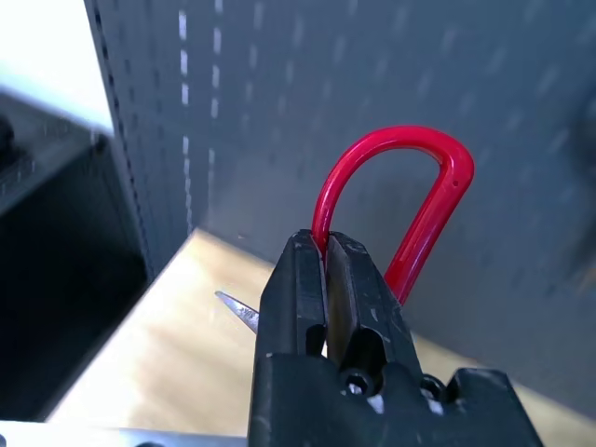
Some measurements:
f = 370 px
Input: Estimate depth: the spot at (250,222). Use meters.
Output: 0.340 m.
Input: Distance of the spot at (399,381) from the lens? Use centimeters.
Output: 6.3 cm.
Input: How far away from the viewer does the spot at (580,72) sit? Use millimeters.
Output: 158 mm.
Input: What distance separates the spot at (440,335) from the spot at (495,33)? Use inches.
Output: 10.9 in.
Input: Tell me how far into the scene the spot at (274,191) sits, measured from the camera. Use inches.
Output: 11.6 in.
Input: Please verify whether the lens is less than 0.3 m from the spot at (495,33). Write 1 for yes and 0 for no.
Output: 1
